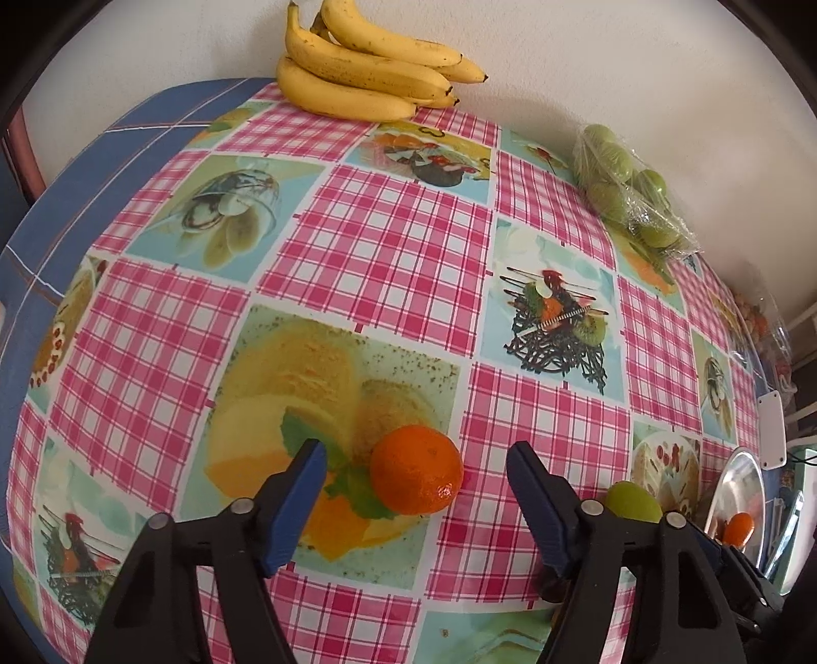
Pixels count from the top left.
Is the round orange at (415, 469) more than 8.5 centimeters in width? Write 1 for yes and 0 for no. 0
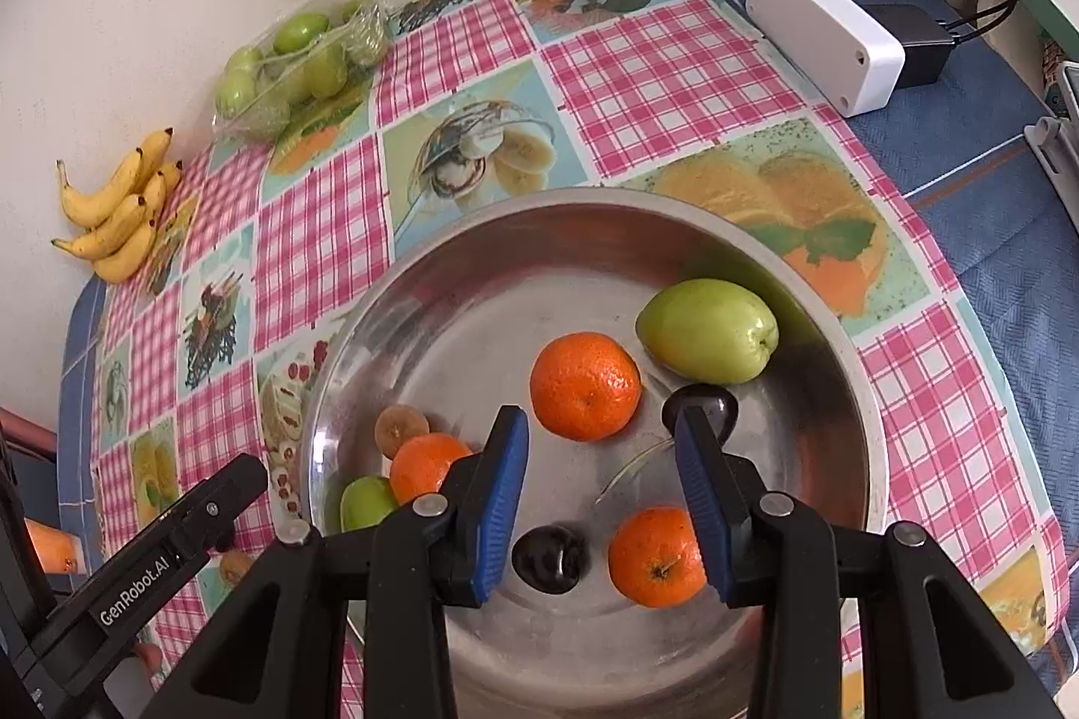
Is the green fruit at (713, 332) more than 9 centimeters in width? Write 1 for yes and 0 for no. 0
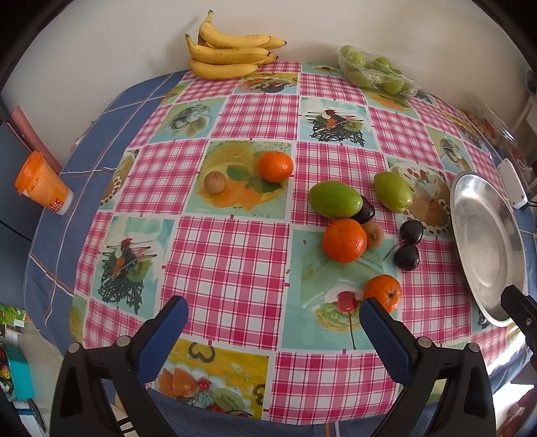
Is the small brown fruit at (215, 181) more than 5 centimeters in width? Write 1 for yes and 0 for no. 0
